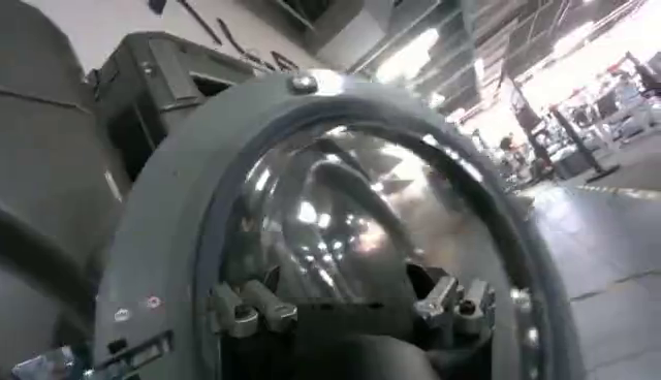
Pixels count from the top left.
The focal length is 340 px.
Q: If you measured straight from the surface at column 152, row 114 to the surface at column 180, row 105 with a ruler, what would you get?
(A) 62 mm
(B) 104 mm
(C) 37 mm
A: (C)
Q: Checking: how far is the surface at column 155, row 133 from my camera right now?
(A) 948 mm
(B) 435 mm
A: (B)
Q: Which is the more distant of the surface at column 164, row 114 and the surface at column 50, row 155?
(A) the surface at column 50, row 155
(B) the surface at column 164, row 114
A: (B)
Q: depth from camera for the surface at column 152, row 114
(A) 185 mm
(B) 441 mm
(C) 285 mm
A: (B)
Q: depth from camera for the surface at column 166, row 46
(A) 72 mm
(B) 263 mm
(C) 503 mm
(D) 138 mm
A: (C)
